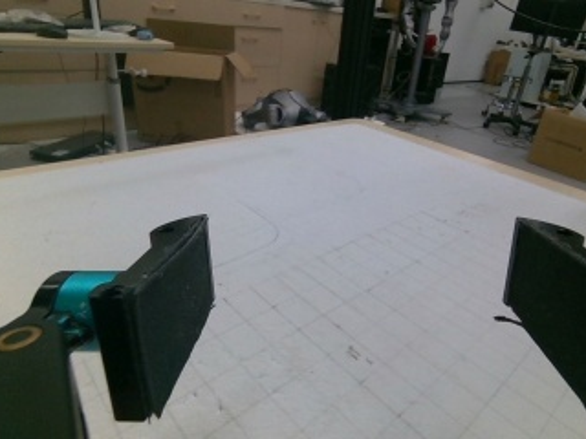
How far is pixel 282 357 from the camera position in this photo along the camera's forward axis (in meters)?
0.208

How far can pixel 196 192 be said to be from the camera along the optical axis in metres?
0.374

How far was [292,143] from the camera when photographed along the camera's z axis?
53.0 centimetres

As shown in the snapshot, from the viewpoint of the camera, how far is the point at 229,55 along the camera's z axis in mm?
2236

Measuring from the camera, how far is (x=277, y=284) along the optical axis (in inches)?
10.31

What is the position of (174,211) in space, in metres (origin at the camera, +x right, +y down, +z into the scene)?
(-0.098, -0.007, 0.341)

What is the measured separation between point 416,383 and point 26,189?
1.155 ft

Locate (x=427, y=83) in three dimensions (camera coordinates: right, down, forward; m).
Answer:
(1.301, -1.317, 3.745)

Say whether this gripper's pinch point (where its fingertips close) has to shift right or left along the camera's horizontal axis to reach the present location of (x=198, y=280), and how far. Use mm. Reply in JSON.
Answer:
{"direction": "left", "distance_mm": 39}

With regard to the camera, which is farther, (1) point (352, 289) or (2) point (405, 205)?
(2) point (405, 205)

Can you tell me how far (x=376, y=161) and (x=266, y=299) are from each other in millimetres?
298

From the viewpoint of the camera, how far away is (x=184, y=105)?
229.3 centimetres

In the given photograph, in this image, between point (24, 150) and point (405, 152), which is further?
point (24, 150)

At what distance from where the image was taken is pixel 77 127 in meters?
2.246

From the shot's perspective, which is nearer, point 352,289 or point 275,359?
point 275,359

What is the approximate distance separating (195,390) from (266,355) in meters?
0.039

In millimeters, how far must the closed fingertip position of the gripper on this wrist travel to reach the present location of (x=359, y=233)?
220

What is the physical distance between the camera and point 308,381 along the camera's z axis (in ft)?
0.641

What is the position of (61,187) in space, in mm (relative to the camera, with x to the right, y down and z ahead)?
(-206, -29, 369)

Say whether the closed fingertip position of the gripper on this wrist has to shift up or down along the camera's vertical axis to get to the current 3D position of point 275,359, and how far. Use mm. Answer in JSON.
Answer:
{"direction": "down", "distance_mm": 65}

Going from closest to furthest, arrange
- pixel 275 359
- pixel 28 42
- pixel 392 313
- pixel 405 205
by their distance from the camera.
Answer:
pixel 275 359 → pixel 392 313 → pixel 405 205 → pixel 28 42

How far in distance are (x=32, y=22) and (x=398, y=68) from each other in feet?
10.170

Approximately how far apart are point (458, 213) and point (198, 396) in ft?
0.961

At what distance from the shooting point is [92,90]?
180.9 cm

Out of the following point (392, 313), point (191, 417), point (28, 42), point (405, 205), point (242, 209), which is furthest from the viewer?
point (28, 42)

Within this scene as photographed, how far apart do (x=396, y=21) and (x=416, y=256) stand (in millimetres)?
3783

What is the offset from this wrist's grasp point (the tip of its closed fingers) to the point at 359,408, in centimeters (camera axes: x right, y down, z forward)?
(1.4, 8.1, 7.0)
